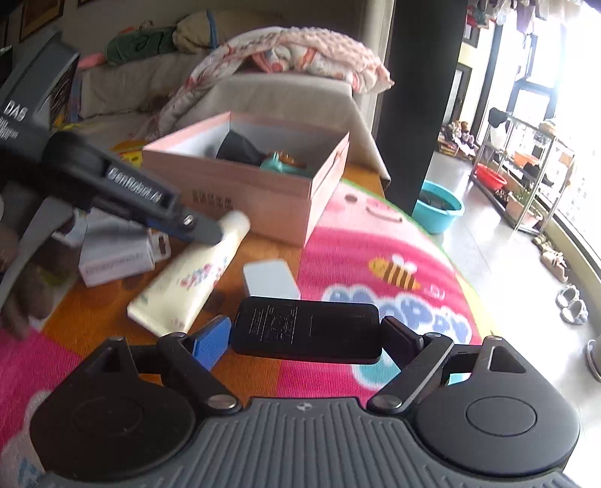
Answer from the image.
Prompt: Report the point-to-point distance between the box located at (x=255, y=180) and the shelf rack located at (x=526, y=165). I need it in inches. Just the number.
Response: 82.2

Prompt: how far away is the blanket located at (x=301, y=56) from the teal basin located at (x=439, y=213)
I need it in inches. Just the number.
Response: 40.3

Prompt: Compared with the blanket located at (x=301, y=56), is the white carton located at (x=117, y=255) farther from the camera?
Response: No.

